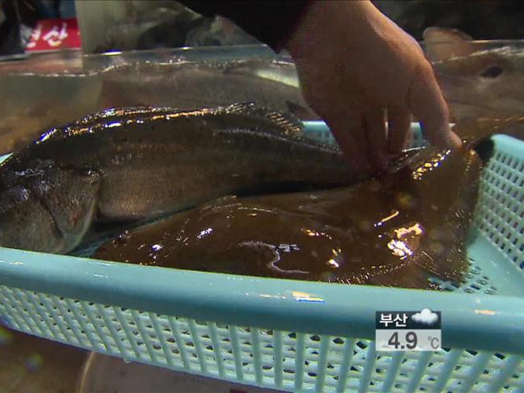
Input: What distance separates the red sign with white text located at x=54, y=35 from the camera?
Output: 194.1 cm
